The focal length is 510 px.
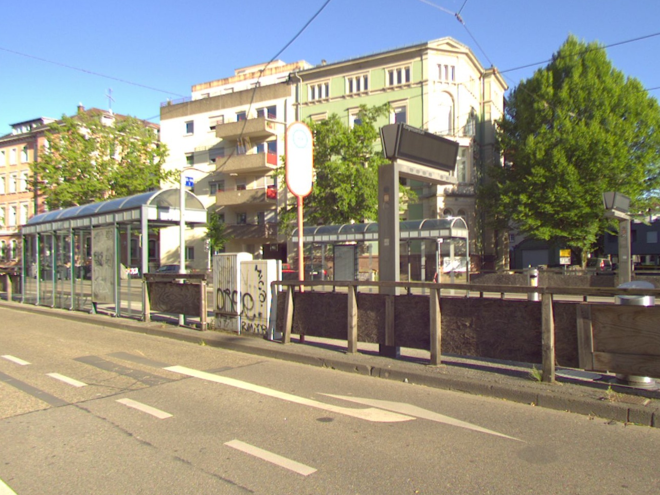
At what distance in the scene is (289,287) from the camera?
27.6 feet

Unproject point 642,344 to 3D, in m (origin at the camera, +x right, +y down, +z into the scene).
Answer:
(3.01, 0.91, 4.80)

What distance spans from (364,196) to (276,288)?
2156 cm

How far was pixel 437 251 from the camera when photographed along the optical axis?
2002cm

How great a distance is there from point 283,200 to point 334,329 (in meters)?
34.3

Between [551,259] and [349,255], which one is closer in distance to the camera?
[349,255]

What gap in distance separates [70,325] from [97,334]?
206cm

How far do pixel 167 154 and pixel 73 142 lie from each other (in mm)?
7886

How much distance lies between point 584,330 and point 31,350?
8646 millimetres

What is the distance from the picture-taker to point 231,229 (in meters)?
42.2

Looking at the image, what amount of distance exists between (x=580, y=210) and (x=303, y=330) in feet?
99.3

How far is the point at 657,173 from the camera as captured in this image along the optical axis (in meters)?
32.1

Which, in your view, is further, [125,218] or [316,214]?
[316,214]

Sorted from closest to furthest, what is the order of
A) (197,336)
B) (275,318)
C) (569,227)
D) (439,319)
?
(439,319) < (275,318) < (197,336) < (569,227)

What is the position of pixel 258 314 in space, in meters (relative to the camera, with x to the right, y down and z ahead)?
(-1.23, 1.12, 8.94)

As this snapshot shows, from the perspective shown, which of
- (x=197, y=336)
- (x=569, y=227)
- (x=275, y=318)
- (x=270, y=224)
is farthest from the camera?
(x=270, y=224)

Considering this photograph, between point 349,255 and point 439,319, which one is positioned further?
point 349,255

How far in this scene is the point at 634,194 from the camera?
29198 mm

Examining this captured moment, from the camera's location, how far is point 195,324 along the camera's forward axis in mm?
11332

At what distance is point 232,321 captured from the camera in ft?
30.8

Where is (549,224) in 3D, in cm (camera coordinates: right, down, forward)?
(1284, -132, 2945)

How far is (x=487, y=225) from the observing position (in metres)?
32.4

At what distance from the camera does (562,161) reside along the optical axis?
27.8 meters
